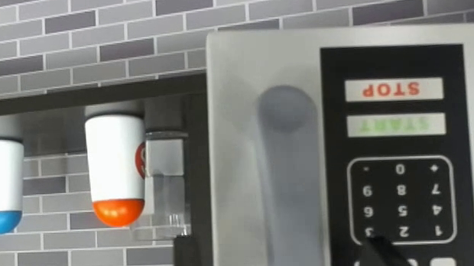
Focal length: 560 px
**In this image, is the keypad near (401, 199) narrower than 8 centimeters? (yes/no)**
yes

